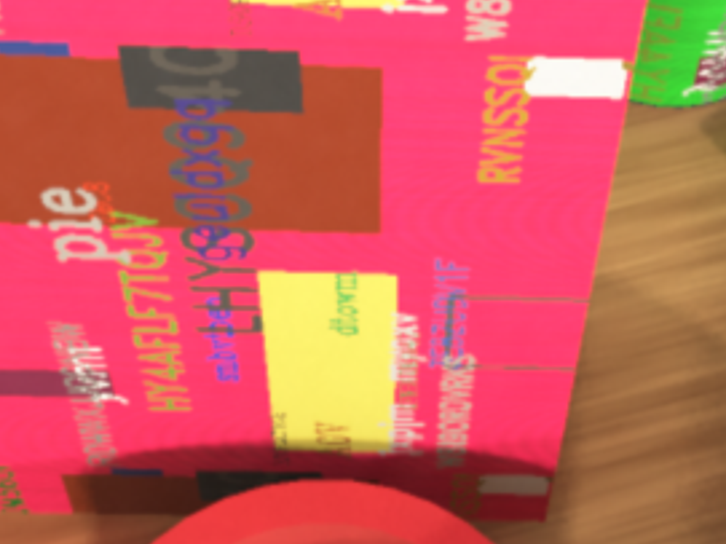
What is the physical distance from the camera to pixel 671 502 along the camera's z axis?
0.477 metres

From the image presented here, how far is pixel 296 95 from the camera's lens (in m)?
0.327

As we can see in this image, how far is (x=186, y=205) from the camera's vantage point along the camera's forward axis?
35.6 centimetres

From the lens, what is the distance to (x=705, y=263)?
50.5 cm

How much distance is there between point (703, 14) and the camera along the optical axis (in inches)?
19.15
